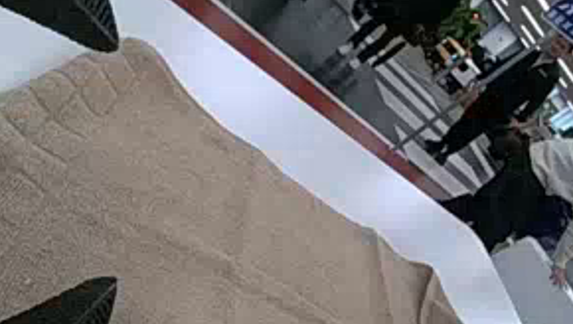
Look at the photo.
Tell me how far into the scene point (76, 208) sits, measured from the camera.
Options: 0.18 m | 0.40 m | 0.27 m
0.27 m
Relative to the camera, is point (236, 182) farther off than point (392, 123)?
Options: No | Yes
No
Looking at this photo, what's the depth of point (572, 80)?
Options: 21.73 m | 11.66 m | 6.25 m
6.25 m
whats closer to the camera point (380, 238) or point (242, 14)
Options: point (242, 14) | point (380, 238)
point (380, 238)
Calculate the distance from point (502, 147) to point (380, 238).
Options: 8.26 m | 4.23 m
8.26 m
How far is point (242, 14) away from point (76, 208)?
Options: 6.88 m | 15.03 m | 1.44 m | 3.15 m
3.15 m
